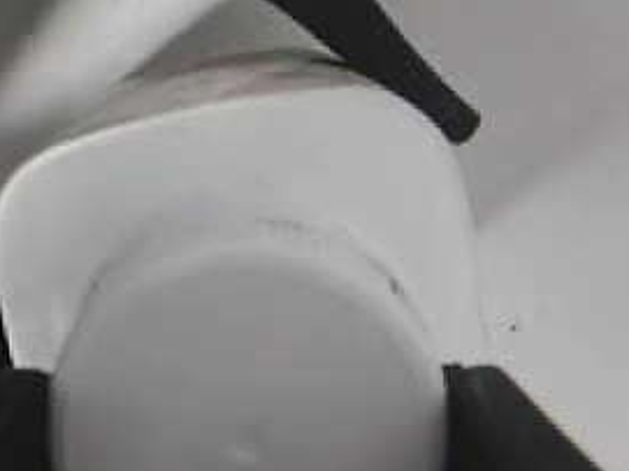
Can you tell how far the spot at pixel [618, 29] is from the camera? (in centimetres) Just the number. 21.9
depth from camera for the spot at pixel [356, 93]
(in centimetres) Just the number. 13.1
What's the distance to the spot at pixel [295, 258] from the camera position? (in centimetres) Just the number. 10.6
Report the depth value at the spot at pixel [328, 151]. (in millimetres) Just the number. 129
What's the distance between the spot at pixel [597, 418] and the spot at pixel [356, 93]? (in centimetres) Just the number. 12.9
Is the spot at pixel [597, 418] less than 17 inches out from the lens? Yes.
